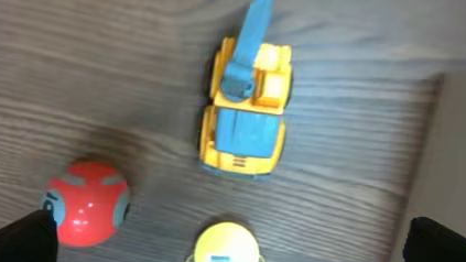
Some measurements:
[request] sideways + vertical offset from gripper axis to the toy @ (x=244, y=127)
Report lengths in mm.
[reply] 6 millimeters to the right / 39 millimeters down.
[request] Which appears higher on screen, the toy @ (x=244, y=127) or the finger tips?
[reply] The toy @ (x=244, y=127).
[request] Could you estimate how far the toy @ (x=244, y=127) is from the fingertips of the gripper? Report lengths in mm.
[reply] 129 millimeters.
